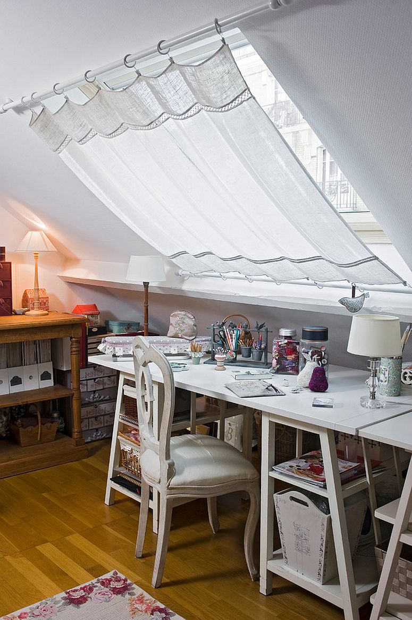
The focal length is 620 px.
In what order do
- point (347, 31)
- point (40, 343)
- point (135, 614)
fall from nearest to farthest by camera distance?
1. point (347, 31)
2. point (135, 614)
3. point (40, 343)

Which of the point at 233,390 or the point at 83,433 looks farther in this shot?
the point at 83,433

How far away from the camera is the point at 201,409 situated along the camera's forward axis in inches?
121

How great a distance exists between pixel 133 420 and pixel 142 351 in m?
0.62

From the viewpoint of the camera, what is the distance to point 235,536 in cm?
274

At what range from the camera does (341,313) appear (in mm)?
2648

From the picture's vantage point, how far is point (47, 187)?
3.41 metres

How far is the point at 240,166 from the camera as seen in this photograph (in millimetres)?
2430

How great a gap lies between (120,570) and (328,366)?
1.22 m

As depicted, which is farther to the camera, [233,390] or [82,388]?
[82,388]

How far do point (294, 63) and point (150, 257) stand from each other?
5.21 ft

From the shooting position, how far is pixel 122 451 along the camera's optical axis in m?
3.08

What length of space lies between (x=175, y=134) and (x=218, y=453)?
1.29 metres

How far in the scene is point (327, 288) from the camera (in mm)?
2771

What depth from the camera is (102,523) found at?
113 inches

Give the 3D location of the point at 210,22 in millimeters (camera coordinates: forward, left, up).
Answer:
(1893, -15, 875)

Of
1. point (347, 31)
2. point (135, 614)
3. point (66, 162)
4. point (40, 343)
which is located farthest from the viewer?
point (40, 343)

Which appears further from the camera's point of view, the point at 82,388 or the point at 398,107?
the point at 82,388

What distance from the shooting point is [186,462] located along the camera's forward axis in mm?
2354

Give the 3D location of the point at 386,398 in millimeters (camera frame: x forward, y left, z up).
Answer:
(2328, -675, -331)

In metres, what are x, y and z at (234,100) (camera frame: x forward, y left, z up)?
(2.10, -0.10, 0.71)

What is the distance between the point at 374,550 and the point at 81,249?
2562mm

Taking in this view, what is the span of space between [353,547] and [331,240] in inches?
44.4
